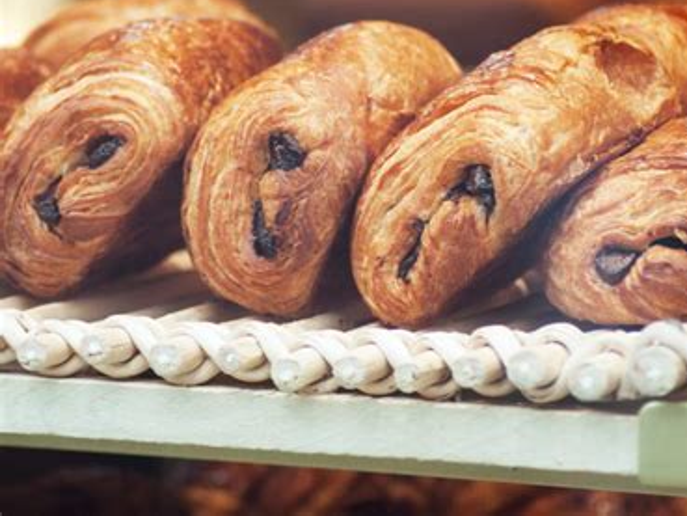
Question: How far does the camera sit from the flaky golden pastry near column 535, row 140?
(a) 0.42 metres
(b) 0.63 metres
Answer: b

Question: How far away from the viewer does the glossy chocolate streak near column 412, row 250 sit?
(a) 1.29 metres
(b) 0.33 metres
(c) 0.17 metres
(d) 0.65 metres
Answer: d

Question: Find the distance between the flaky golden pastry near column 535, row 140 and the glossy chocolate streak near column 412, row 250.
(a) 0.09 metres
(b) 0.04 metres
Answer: b

